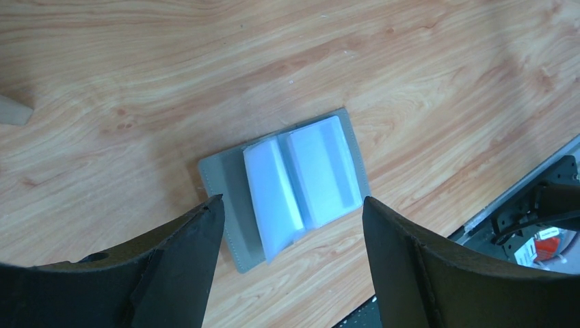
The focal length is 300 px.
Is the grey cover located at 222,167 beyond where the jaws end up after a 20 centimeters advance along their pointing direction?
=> No
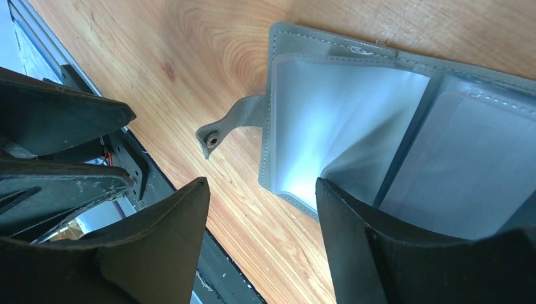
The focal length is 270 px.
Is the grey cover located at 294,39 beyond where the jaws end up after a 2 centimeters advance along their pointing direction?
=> Yes
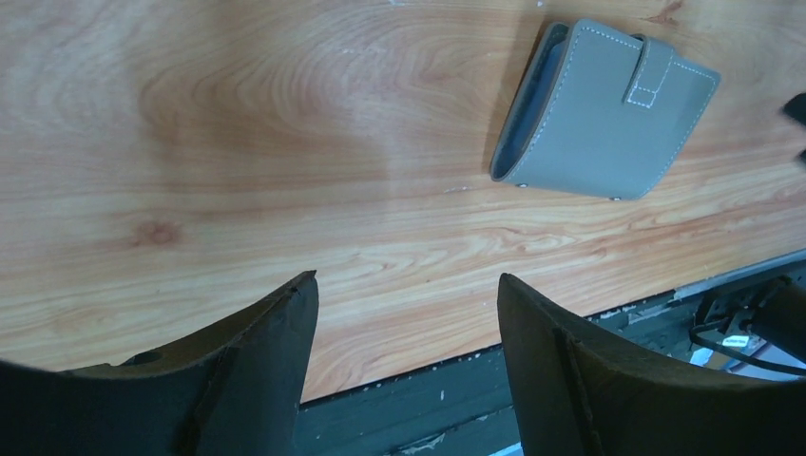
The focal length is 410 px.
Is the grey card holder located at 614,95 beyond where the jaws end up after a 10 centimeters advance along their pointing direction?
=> No
